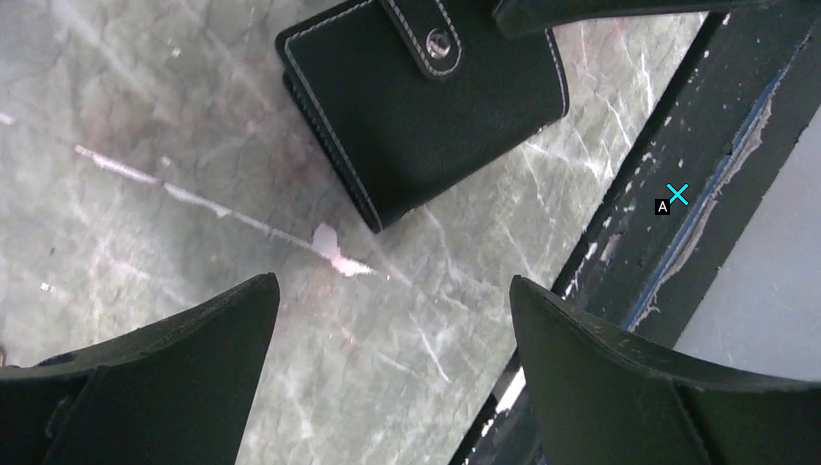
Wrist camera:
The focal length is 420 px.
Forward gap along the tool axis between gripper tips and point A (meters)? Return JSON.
{"result_m": 0.098}

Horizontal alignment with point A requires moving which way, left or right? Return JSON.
{"result": "right"}

